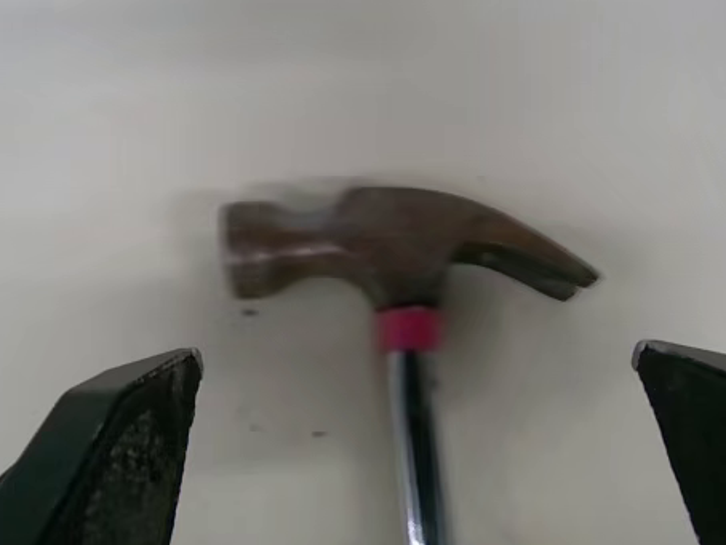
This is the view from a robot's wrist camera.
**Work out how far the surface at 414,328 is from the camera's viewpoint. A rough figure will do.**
119 mm.

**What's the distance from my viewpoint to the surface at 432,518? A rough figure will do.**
113 mm.

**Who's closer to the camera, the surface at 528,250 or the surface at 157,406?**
The surface at 157,406.

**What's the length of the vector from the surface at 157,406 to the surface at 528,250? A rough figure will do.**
71 mm.

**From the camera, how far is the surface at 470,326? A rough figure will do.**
126 mm.

